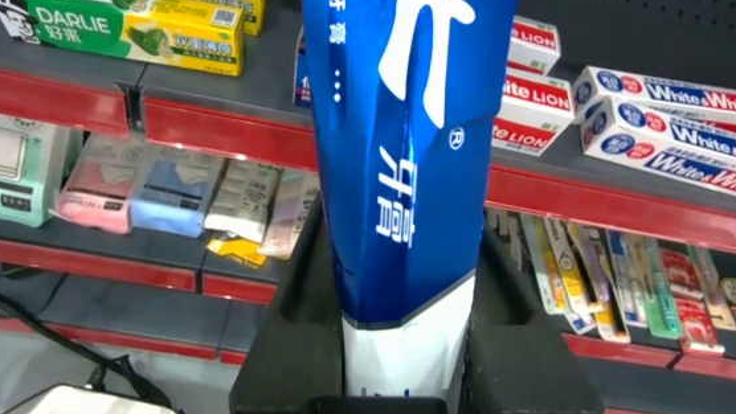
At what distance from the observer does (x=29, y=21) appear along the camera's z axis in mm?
336

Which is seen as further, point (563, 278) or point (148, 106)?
point (563, 278)

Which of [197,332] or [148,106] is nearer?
[148,106]

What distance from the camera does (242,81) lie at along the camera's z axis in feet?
1.221

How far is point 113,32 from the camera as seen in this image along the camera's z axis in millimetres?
343

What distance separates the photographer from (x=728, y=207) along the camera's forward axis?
420 mm

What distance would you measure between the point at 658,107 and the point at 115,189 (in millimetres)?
739

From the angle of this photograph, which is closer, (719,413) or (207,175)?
(207,175)

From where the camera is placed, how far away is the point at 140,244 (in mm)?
696

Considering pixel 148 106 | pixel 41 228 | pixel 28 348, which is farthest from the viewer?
pixel 28 348

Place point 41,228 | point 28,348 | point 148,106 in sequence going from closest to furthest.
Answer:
point 148,106 < point 41,228 < point 28,348

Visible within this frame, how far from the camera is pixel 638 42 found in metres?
0.564

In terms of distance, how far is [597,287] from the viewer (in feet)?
2.640

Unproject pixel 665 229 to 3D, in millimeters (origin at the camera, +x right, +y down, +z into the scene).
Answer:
(280, 22, 425)

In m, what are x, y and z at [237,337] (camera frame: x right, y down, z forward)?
(-0.308, 0.307, 0.996)

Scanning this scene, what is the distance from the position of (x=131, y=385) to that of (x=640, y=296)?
1068mm

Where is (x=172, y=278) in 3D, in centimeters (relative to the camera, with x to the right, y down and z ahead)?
(-32.7, 12.0, 70.7)

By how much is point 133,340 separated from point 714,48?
1.188 meters

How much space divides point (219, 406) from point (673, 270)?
102.9 centimetres

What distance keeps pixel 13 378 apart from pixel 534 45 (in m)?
1.231

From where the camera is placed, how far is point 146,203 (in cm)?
68.9

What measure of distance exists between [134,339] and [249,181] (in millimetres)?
527

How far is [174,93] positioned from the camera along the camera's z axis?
1.164 ft
